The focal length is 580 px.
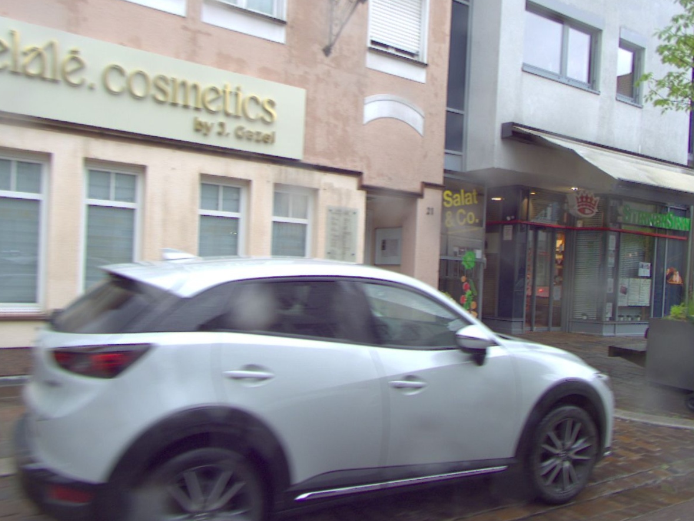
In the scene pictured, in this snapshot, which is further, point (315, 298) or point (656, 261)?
point (656, 261)

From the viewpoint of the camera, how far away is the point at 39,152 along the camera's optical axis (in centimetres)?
676

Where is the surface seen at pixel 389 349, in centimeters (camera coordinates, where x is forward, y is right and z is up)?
(328, 24, -48)

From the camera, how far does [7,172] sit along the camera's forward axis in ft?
21.5

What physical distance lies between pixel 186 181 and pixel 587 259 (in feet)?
30.4

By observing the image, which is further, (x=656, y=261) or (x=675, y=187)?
(x=656, y=261)

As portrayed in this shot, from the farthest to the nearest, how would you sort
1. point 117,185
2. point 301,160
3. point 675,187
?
point 675,187 → point 301,160 → point 117,185

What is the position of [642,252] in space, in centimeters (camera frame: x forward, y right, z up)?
(1413, 695, 17)

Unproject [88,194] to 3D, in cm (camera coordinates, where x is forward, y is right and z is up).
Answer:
(710, -325, 79)

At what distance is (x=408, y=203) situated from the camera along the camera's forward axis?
10120 millimetres

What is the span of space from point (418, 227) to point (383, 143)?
1.52 m

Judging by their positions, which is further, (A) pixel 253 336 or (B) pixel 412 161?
(B) pixel 412 161

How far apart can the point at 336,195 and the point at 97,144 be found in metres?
3.59

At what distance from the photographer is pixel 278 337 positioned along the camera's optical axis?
9.53 feet

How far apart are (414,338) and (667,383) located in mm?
5786

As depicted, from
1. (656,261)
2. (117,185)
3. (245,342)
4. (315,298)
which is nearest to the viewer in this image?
(245,342)

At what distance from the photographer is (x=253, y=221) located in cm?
825

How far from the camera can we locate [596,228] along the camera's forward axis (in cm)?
1320

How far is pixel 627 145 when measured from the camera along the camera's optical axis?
12.6 m

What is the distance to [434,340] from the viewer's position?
347 centimetres

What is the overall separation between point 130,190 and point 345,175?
10.8 ft

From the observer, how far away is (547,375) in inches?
152

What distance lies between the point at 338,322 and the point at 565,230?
11273mm
